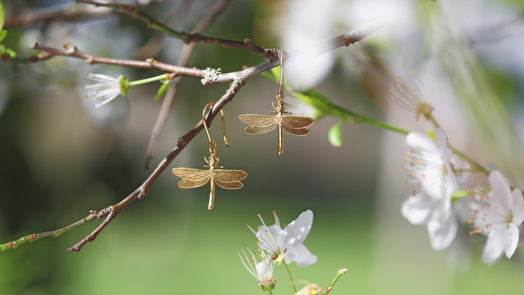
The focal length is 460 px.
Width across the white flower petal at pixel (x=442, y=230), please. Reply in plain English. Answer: Edge to edge, the white flower petal at pixel (x=442, y=230) spans 0.9cm.
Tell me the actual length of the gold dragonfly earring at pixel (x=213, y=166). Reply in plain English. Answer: The length of the gold dragonfly earring at pixel (x=213, y=166) is about 3.0cm.
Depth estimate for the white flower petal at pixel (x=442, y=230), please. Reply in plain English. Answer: The distance between the lens and the white flower petal at pixel (x=442, y=230) is 15.1cm.
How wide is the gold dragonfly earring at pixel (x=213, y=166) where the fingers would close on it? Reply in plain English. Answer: The real width of the gold dragonfly earring at pixel (x=213, y=166) is roughly 2.0cm.
